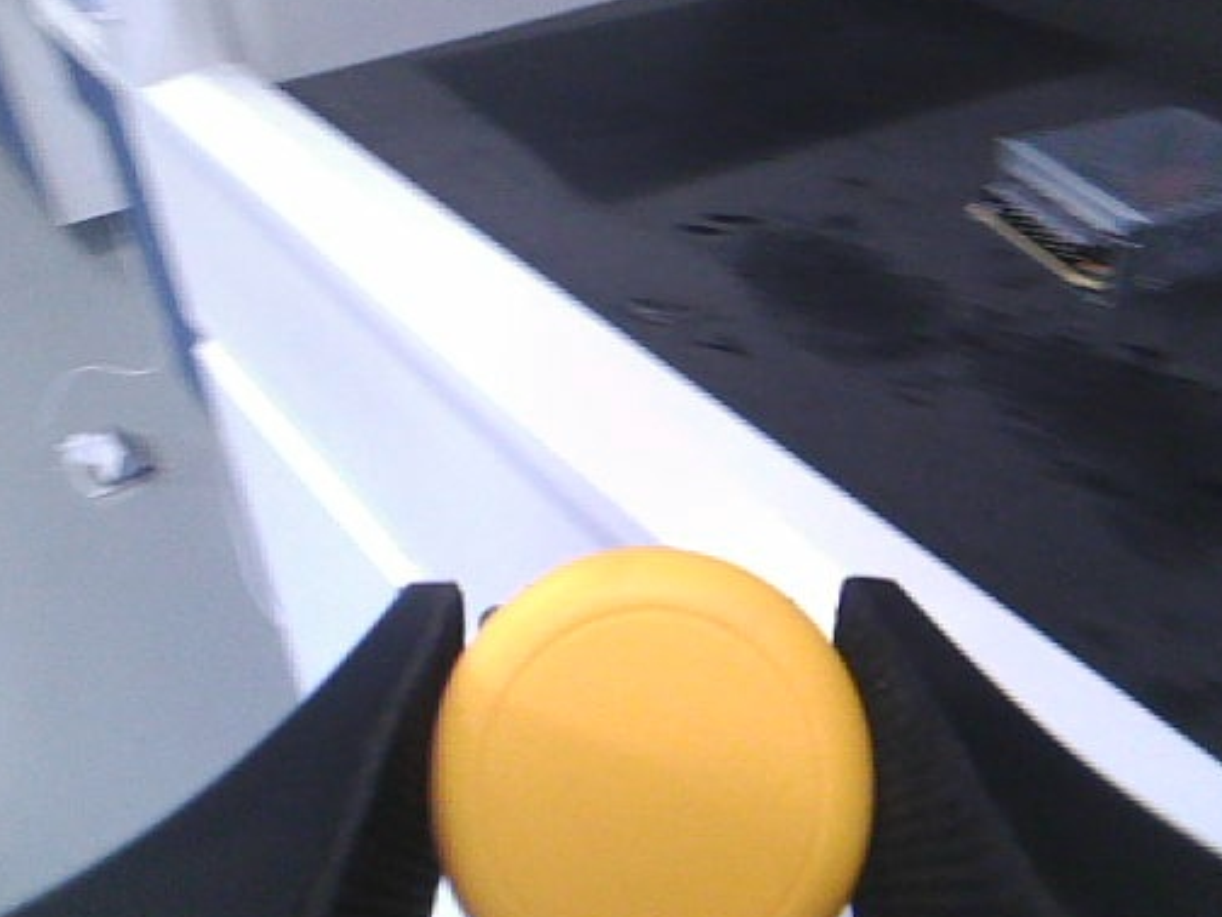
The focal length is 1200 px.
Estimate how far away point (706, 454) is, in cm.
42.1
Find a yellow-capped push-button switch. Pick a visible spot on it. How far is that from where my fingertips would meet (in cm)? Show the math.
Where the fingertips would meet: pixel (648, 670), depth ≈ 12.0 cm
Yellow-capped push-button switch: pixel (653, 738), depth ≈ 10.2 cm
Forward = object depth - fingertip depth = 10.2 - 12.0 = -1.8 cm
Right of the fingertips ≈ 0.0 cm
Down from the fingertips ≈ 0.1 cm
Distance = sqrt(forward^2 + right^2 + down^2) = sqrt((-1.8)^2 + 0.0^2 + 0.1^2) = 1.8 cm
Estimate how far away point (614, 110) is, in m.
0.753
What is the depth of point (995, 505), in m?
0.429
